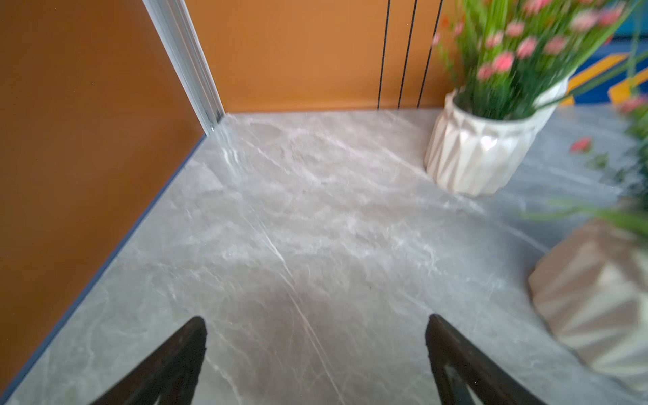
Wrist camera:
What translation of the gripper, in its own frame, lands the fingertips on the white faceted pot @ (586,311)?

right by 16.8 cm / down by 3.5 cm / forward by 3.4 cm

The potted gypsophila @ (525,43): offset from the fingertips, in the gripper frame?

right by 14.7 cm / up by 10.8 cm / forward by 12.7 cm

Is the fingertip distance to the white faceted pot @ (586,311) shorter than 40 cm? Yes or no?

yes

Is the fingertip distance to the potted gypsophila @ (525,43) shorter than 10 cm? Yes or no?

no

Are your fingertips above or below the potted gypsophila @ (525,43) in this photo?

below

